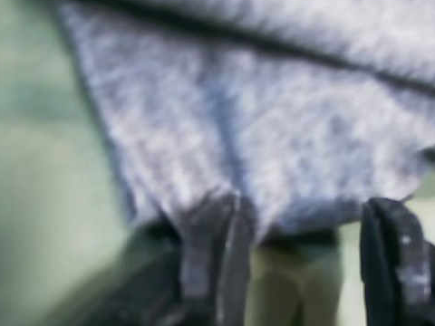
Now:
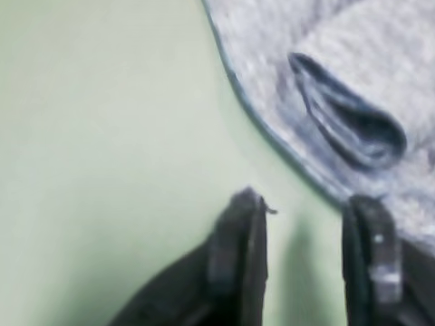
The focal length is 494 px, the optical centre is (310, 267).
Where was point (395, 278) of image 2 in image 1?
on the gripper
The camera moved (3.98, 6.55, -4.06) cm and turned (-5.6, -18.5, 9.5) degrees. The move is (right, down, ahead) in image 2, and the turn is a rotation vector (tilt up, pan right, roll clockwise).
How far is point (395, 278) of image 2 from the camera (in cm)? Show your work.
Match in image 1: it moves with the camera, so can't triangulate
Depth by eye: about 8.0 cm
